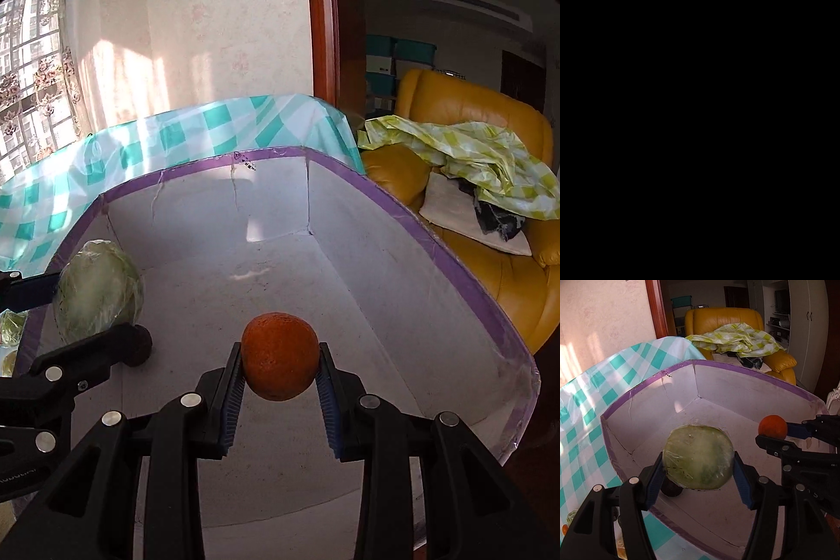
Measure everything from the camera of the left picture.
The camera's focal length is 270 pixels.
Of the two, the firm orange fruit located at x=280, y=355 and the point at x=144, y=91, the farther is the point at x=144, y=91.
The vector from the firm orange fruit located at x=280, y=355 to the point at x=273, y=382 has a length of 0.011 m.
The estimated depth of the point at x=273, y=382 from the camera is 0.094 m.
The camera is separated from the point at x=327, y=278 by 0.284 m.
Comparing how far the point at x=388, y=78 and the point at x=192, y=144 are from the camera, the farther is the point at x=388, y=78.
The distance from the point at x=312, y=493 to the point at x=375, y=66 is 4.290 m.
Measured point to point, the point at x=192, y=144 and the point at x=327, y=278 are 0.454 m apart.
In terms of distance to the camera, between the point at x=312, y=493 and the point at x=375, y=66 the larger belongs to the point at x=375, y=66.
